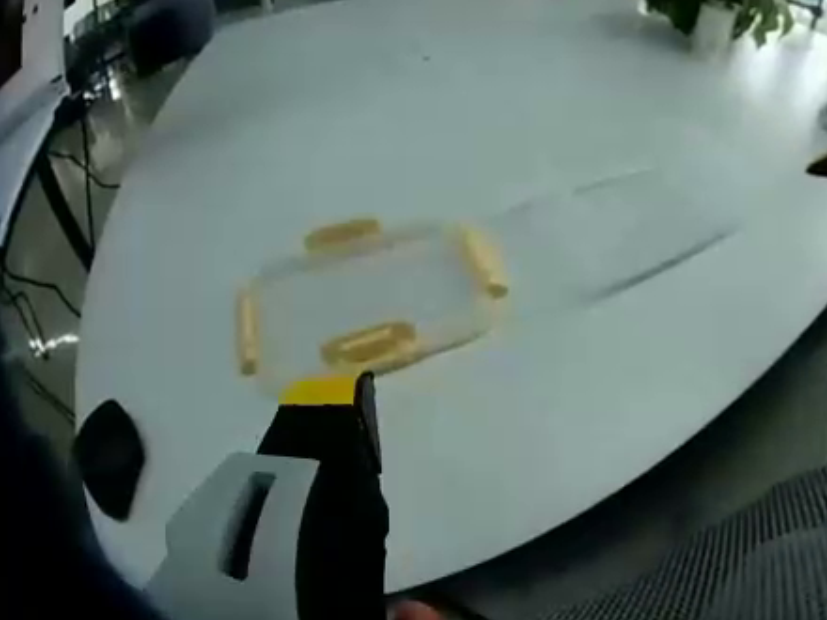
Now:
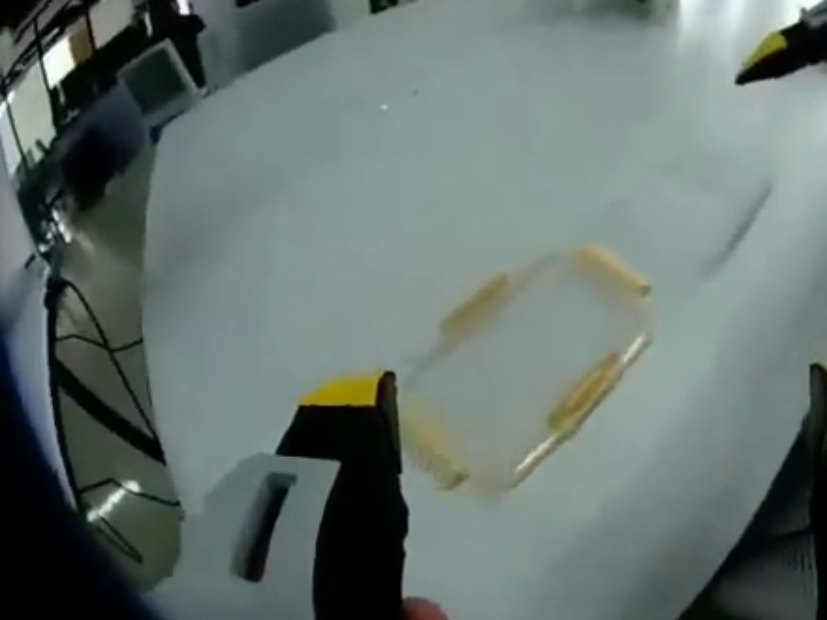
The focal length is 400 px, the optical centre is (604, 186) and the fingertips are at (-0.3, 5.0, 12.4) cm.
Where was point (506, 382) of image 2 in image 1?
[327, 312]
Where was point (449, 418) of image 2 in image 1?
[270, 319]
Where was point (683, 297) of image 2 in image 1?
[542, 312]
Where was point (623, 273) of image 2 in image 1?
[481, 266]
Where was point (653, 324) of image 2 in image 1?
[491, 324]
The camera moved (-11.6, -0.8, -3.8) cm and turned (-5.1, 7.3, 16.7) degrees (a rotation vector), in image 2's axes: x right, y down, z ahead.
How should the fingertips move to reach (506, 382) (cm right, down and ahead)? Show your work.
In image 1: (327, 312)
Lens distortion: too large to triangulate
Depth by eye ≈ 23.7 cm
Right of the camera ≈ -6.5 cm
Down from the camera ≈ 13.0 cm
From the fingertips = (right, down, depth) − fingertips = (-6.5, 13.0, 23.7) − (-0.3, 5.0, 12.4) = (-6.2, 8.0, 11.3) cm
Is that point where the fingertips would close? no
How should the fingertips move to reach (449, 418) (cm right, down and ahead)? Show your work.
In image 1: (270, 319)
Lens distortion: too large to triangulate
Depth by eye ≈ 21.2 cm
Right of the camera ≈ -10.0 cm
Down from the camera ≈ 15.0 cm
From the fingertips = (right, down, depth) − fingertips = (-10.0, 15.0, 21.2) − (-0.3, 5.0, 12.4) = (-9.7, 10.0, 8.8) cm
Is that point where the fingertips would close? no
